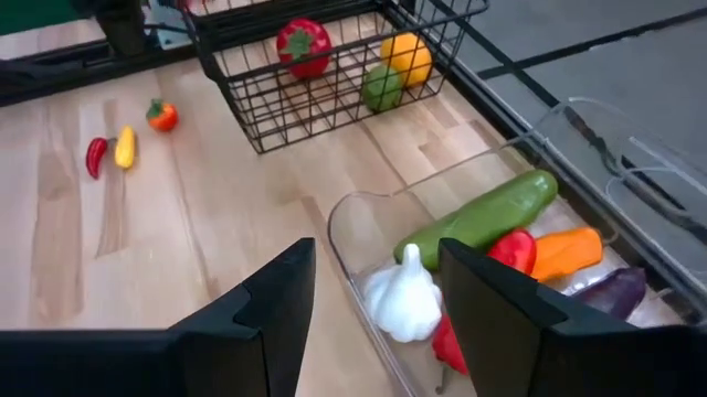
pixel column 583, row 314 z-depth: 6.3 centimeters
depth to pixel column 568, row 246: 28.6 centimeters
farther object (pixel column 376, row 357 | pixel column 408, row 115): pixel column 408, row 115
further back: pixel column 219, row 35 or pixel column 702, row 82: pixel column 702, row 82
